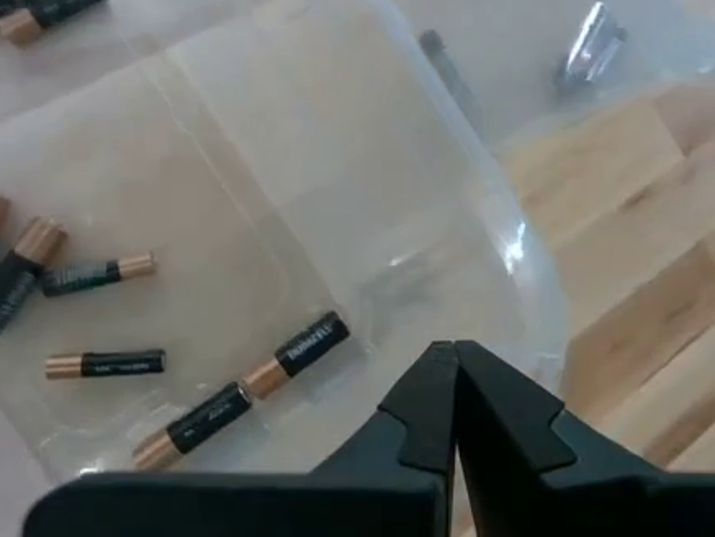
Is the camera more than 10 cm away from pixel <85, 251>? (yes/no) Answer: Yes
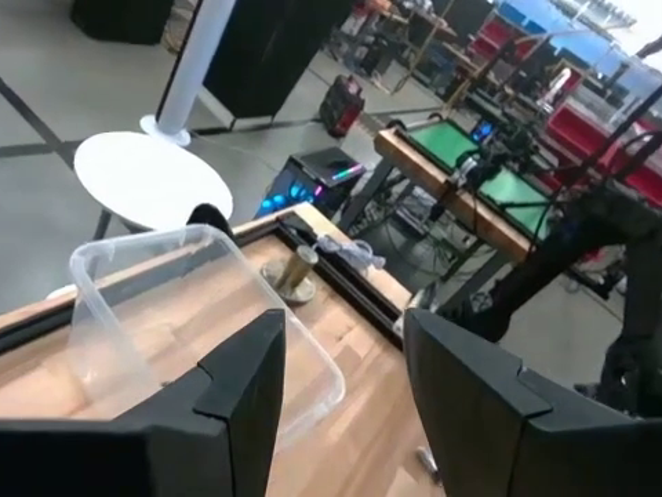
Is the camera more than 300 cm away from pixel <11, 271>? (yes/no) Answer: No
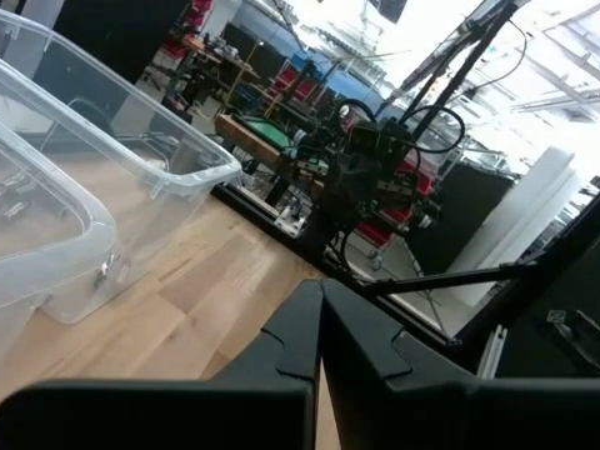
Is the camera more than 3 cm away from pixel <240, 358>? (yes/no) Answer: Yes
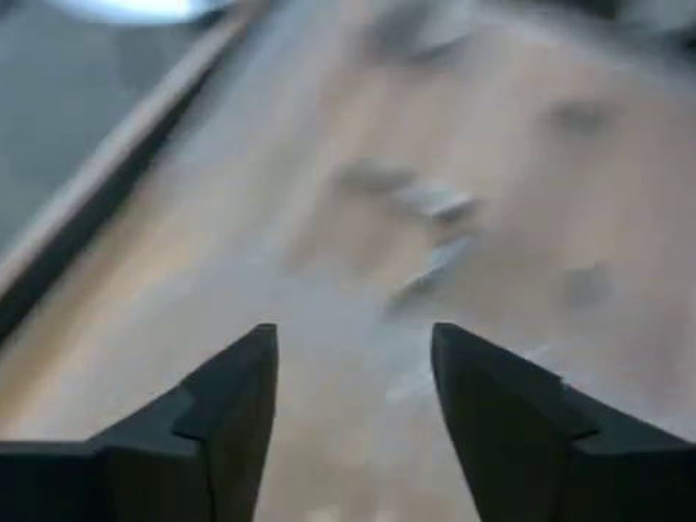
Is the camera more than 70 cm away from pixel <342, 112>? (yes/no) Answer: No
